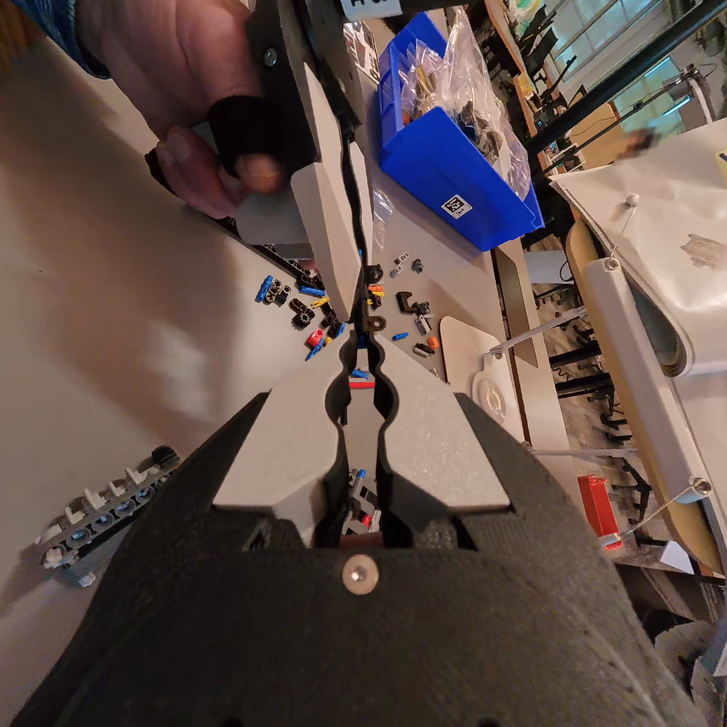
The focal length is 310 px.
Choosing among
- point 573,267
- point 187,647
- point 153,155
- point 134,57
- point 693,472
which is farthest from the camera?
point 573,267

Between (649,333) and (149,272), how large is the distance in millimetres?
390

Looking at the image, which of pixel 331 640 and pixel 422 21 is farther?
pixel 422 21

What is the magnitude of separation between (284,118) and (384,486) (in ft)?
0.447

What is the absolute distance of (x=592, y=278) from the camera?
289 mm

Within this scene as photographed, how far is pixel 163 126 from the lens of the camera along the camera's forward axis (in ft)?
0.553

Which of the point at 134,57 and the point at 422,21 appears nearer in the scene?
the point at 134,57

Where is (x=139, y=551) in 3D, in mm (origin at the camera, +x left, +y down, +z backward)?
(41, 34, -56)

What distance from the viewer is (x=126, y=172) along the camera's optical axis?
0.668 feet

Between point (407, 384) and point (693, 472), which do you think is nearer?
point (407, 384)

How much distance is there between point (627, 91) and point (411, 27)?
6727 millimetres

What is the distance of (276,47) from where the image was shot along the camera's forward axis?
10.9cm

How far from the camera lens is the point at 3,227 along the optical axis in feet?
0.513

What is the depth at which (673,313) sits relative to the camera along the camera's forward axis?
0.245 m

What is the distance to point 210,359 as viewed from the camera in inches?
7.98

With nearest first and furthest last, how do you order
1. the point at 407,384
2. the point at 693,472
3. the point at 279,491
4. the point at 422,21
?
the point at 279,491 → the point at 407,384 → the point at 693,472 → the point at 422,21

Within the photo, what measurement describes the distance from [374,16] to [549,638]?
0.812ft

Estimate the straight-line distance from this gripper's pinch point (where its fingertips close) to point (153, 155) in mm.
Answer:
165

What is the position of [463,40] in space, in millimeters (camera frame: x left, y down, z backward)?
(-131, -425, -401)

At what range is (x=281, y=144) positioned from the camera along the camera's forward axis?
0.122 m

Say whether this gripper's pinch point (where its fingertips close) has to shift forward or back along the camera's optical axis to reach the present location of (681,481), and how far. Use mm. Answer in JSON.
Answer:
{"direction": "forward", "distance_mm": 81}

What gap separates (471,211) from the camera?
48.0 centimetres

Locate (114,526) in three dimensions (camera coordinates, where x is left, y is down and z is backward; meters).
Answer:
(0.117, 0.076, -0.143)

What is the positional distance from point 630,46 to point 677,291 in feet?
25.670

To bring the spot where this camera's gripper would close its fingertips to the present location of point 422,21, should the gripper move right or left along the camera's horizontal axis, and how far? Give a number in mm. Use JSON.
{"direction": "right", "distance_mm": 81}

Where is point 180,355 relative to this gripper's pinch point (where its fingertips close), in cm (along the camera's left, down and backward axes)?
(11.5, 1.0, -3.9)

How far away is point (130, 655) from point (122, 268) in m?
0.209
